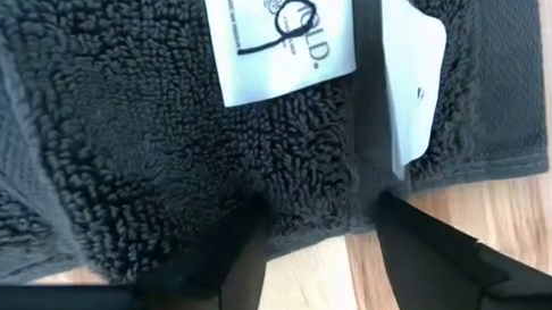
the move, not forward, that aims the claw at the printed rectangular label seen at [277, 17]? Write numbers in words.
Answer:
one centimetre to the left, six centimetres up
